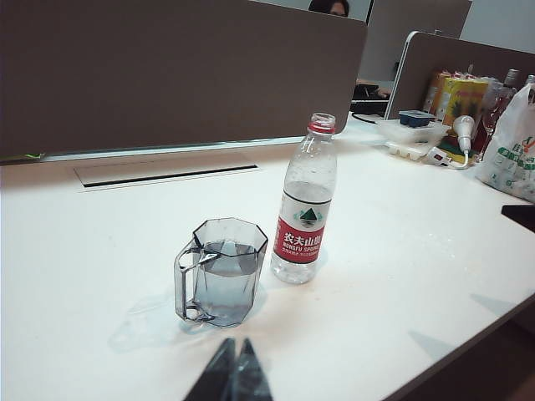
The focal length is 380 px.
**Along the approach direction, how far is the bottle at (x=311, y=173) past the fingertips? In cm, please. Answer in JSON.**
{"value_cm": 35.2}

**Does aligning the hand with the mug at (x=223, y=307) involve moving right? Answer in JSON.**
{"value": false}

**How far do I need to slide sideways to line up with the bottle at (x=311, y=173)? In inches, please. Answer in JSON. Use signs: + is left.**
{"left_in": -2.0}

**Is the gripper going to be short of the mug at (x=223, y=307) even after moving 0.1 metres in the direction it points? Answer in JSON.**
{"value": true}

